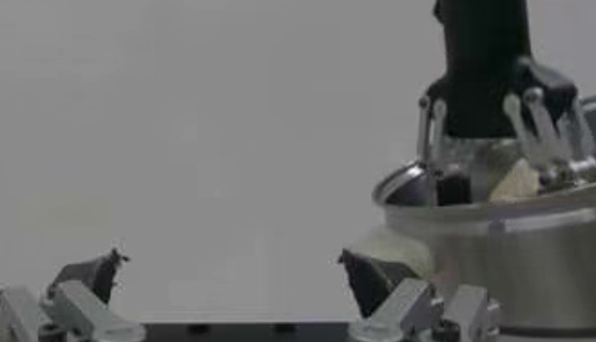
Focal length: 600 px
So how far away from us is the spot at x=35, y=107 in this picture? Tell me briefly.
Looks like 632 mm.

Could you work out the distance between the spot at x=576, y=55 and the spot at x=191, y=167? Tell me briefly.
Approximately 471 mm.

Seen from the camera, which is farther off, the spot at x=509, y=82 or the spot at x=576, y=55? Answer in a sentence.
The spot at x=576, y=55 is the more distant one.

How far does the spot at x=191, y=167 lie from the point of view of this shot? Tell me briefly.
Depth: 676 mm.

